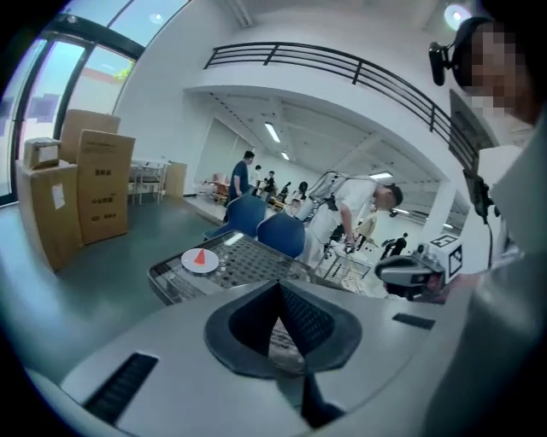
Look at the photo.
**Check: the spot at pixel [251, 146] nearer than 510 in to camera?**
Yes.

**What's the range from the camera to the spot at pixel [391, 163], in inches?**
90.0 in.

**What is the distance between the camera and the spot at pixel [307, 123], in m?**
2.581 m.

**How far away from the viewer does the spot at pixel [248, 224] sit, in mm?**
1328 mm.

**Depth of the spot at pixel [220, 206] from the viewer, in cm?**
384.0 cm.

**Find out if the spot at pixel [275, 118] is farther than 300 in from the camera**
No.

